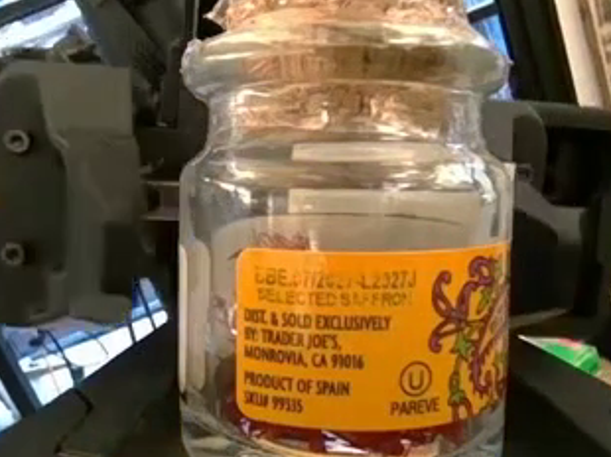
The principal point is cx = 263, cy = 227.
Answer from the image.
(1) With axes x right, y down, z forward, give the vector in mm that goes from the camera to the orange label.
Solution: [11, 10, 65]
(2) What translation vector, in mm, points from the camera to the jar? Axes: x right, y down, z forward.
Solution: [9, -4, 65]
